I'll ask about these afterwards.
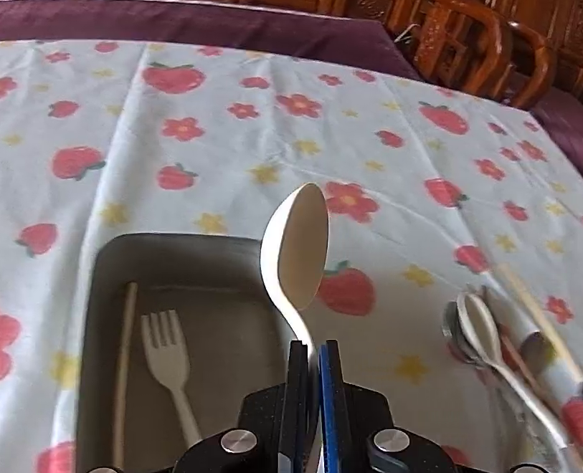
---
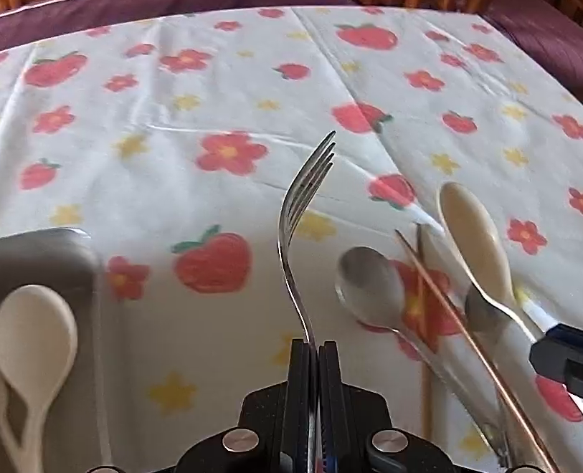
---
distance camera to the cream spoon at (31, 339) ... 20.7 cm.
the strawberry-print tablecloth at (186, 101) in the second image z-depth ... 38.9 cm.
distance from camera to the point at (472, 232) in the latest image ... 19.3 cm.
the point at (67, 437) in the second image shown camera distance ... 19.3 cm.
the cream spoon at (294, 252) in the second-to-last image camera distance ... 14.3 cm.
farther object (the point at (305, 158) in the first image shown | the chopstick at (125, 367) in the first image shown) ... The point at (305, 158) in the first image shown.
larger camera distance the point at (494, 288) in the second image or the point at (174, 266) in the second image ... The point at (174, 266) in the second image.
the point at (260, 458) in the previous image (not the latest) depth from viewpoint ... 7.6 cm.
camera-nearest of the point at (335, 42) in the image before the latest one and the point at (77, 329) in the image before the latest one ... The point at (77, 329) in the image before the latest one.
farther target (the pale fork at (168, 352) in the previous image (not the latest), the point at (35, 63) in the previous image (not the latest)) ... The point at (35, 63) in the previous image (not the latest).
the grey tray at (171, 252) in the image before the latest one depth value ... 27.6 cm.
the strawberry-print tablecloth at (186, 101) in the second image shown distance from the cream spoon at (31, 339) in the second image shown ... 26.0 cm.
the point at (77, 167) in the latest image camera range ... 32.6 cm.
